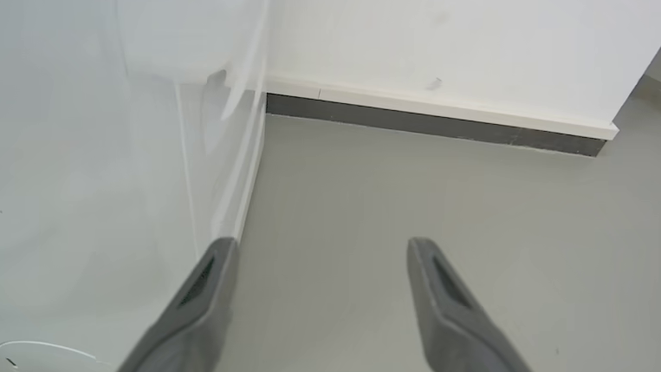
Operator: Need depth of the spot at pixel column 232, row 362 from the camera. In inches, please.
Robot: About 18.6 in.
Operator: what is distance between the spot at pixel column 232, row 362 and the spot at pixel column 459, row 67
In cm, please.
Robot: About 62.6 cm.
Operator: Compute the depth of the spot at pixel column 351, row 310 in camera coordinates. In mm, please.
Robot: About 548 mm.
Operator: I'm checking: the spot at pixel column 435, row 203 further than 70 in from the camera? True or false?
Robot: False.
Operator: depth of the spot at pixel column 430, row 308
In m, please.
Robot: About 0.089 m.
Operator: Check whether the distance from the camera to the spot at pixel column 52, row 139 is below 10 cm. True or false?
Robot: False.
